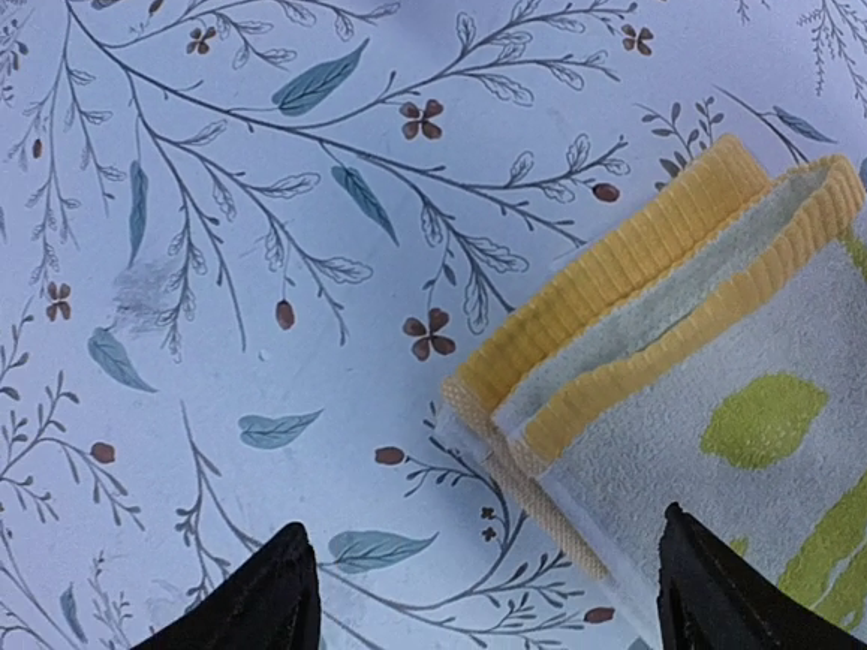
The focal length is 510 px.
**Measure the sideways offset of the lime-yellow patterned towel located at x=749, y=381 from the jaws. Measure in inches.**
Right: 2.8 in.

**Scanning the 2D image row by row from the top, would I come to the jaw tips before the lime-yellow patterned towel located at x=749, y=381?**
Nope.

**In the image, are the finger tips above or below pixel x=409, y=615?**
Above.

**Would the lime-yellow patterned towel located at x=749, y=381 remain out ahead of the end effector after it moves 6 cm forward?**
Nope.

